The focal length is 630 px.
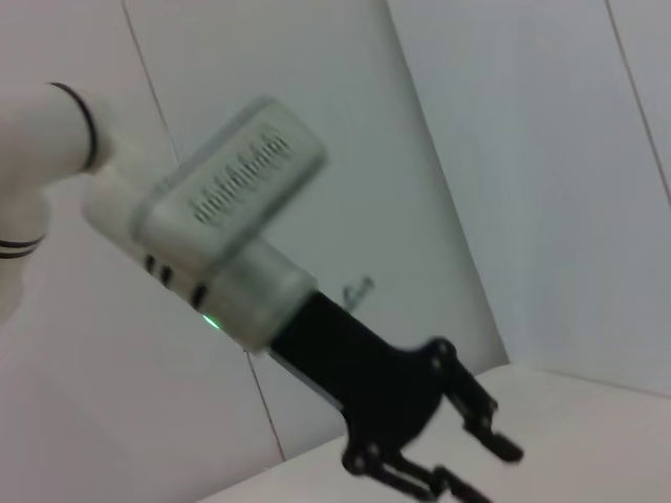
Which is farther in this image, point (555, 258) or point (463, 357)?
point (463, 357)

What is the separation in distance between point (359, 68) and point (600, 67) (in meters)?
0.386

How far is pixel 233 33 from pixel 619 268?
57.6cm

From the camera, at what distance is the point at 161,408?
82.7cm

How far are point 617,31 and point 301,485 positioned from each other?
1.966ft

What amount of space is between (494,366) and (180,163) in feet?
1.783

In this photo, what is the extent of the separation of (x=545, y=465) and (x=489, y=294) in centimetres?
34.7

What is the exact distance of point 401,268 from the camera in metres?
0.930

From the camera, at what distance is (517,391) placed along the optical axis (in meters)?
0.832

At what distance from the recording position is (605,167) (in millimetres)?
648

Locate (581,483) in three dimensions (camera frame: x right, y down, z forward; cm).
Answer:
(21.4, 20.7, 57.7)

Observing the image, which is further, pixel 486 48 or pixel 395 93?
pixel 395 93

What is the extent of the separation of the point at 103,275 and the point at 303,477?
1.175 feet

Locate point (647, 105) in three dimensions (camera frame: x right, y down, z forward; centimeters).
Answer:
(27.5, -13.4, 58.0)

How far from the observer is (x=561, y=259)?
76.0 centimetres

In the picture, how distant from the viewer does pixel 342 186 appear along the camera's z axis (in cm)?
90.8

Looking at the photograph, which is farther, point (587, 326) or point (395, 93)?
point (395, 93)

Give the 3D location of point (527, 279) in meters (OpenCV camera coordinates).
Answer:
(0.243, 0.033, 0.836)

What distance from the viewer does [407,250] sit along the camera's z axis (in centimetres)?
93.3

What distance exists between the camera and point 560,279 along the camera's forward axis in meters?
0.775

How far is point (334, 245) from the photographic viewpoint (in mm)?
903
